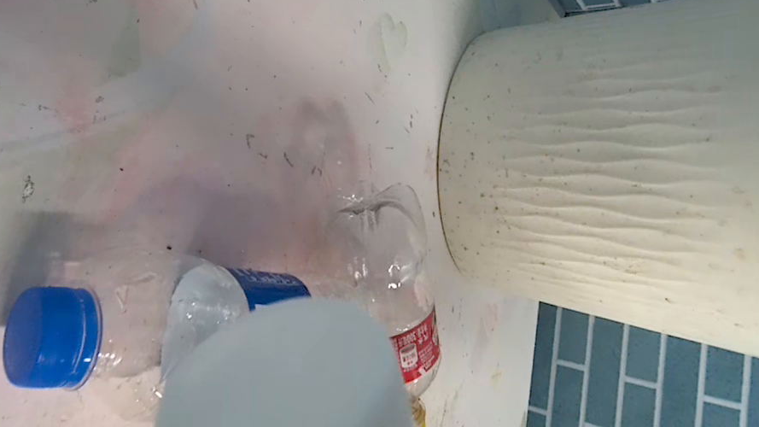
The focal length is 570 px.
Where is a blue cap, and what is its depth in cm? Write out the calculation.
Position in the image: (51, 337)
Edge pixels: (4, 337), (100, 337)
Apparent span = 100 - 4 = 96 px
Physical span ≈ 3.0 cm
Distance = focal length * physical span / apparent span = 570 * 3.0 / 96 = 17.8 cm
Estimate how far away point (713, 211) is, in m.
0.342
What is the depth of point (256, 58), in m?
0.293
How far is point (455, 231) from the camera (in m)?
0.468
